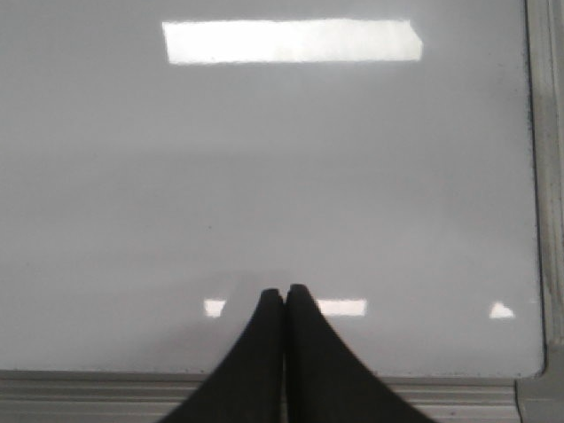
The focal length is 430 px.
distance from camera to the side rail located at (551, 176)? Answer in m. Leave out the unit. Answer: 0.165
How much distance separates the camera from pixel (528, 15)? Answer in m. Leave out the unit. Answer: 0.173
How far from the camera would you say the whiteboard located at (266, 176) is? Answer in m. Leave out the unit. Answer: 0.164
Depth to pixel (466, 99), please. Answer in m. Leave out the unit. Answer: 0.171
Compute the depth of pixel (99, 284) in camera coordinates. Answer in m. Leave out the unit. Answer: 0.157
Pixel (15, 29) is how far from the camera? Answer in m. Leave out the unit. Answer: 0.167
